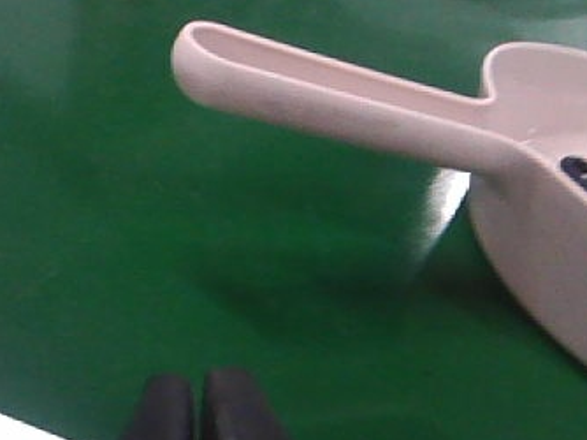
<question>Estimate the camera's range to the spot at pixel x=246, y=4.</question>
<answer>54.2 centimeters</answer>
<question>What's the camera depth reading for the spot at pixel x=255, y=315?</question>
<answer>30.8 centimeters</answer>
<question>Let me check the distance from the spot at pixel x=491, y=435 to the spot at pixel x=137, y=73.</question>
<answer>26.2 centimeters</answer>
<question>Compute the norm of the vector from the spot at pixel x=67, y=432 to the spot at pixel x=159, y=220.</question>
<answer>11.1 centimeters</answer>
<question>Looking at this photo, what's the depth of the spot at pixel x=491, y=435?</question>
<answer>28.1 centimeters</answer>
